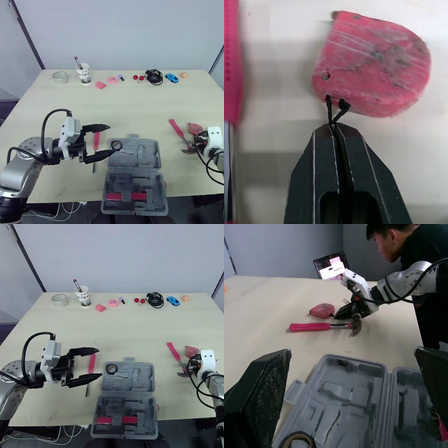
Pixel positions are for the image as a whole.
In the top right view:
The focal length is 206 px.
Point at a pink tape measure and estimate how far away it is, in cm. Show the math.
Location: (374, 72)
Edge pixels: (322, 49), (425, 86)
Apparent span = √((425 - 322)² + (86 - 49)²) = 109 px
Physical span ≈ 5.3 cm
Distance from the camera = focal length × physical span / apparent span = 206 × 5.3 / 109 = 10.0 cm
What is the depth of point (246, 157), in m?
0.10
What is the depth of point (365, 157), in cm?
6.7
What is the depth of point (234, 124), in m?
0.10
